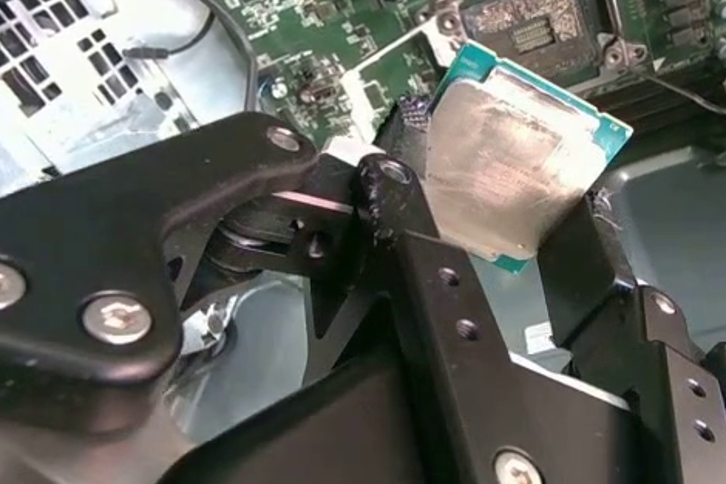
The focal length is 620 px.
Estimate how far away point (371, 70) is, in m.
0.319
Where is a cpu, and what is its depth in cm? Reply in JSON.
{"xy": [505, 163], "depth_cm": 14.3}
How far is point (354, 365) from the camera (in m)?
0.076
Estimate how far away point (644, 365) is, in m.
0.100
